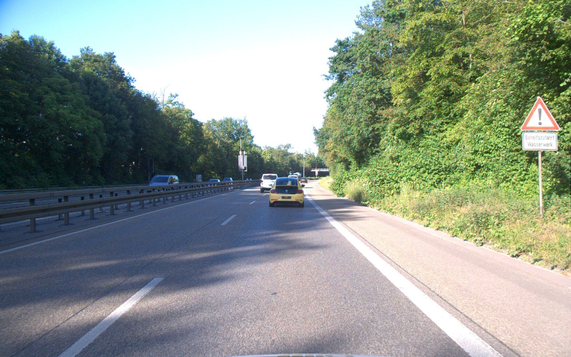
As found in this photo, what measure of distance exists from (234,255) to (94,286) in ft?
10.0

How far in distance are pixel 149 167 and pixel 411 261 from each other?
69335mm

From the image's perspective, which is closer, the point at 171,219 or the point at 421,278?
the point at 421,278

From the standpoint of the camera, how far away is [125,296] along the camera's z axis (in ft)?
20.0

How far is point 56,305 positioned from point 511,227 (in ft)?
29.6

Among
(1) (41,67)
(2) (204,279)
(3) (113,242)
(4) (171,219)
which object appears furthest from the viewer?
(1) (41,67)

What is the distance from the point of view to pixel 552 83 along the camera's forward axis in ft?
51.1

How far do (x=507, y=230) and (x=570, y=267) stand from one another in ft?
8.28

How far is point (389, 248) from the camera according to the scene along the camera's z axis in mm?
10438

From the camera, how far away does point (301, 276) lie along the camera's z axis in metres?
7.49

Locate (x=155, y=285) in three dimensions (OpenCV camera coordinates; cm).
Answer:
(-189, 147, 672)

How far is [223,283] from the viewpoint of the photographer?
6.85 metres

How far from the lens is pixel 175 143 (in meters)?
76.6

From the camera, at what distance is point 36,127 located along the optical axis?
1602 inches

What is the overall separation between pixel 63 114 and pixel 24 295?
39200 mm

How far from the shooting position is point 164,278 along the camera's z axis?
23.5 feet

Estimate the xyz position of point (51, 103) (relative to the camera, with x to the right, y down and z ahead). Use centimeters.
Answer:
(-2056, -592, 4136)

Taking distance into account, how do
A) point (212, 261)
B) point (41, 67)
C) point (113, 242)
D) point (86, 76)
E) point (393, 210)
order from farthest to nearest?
point (86, 76), point (41, 67), point (393, 210), point (113, 242), point (212, 261)

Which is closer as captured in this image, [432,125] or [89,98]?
[432,125]

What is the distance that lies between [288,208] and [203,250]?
41.6ft

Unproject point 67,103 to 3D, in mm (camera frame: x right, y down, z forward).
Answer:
(-20159, -6258, 43572)

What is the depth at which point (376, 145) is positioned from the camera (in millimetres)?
46549

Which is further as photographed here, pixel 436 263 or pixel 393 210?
pixel 393 210
